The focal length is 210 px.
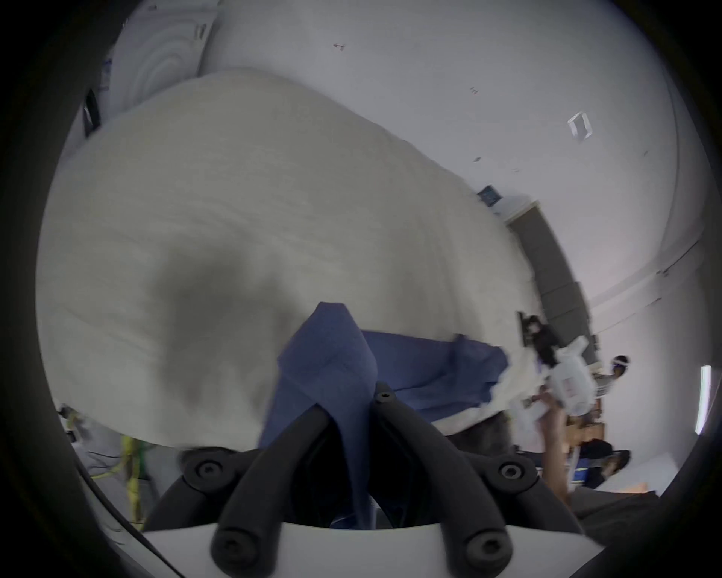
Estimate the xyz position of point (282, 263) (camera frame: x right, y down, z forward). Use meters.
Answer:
(-0.112, -0.037, 0.288)

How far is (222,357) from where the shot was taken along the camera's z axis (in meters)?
0.199

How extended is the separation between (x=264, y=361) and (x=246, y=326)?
46mm

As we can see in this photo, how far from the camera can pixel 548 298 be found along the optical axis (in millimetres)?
962

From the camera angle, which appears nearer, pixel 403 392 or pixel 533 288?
pixel 403 392

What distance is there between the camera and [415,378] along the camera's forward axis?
1.116 ft

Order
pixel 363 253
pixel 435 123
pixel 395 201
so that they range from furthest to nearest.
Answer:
1. pixel 435 123
2. pixel 395 201
3. pixel 363 253

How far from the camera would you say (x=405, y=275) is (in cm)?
43.8

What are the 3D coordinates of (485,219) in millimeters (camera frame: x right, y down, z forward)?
(743, -425, 1101)

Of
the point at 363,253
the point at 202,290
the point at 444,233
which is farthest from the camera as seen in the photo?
the point at 444,233

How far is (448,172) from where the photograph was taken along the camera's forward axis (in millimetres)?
1118

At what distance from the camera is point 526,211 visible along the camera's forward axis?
1.221 metres

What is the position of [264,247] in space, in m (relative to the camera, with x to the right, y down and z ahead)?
(-0.138, -0.060, 0.281)

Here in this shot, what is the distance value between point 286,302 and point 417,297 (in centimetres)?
27.2

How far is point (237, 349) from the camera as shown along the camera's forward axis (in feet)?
0.697

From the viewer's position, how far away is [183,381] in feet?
0.528

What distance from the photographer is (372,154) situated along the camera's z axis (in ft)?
2.008

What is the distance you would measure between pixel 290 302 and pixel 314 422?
0.221 metres

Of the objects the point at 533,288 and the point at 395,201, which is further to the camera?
the point at 533,288

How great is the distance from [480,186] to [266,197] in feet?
4.605

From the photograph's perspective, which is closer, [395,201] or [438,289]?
[438,289]

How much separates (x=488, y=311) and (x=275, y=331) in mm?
662

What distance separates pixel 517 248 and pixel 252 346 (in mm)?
1613
